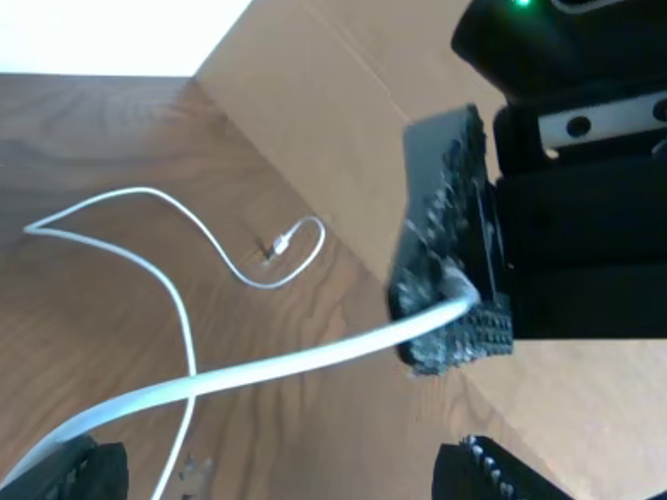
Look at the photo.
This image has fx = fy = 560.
- What's the depth of point column 181, row 47 in this frame (cm)?
- about 64.0 cm
- how far away is point column 18, row 169 from the camera in this shot
Report lengths in cm.
- about 35.7 cm
- the depth at point column 222, row 177 (cm)?
- about 60.1 cm
- Which is the closer of the two, point column 623, row 377 or point column 571, row 205?
- point column 571, row 205
- Which has the larger distance to the camera, point column 324, row 330 or point column 475, row 432?
- point column 475, row 432
- Based on this photo, what's the distance between point column 181, row 47 and point column 475, row 432 (cm)?
- about 56.5 cm
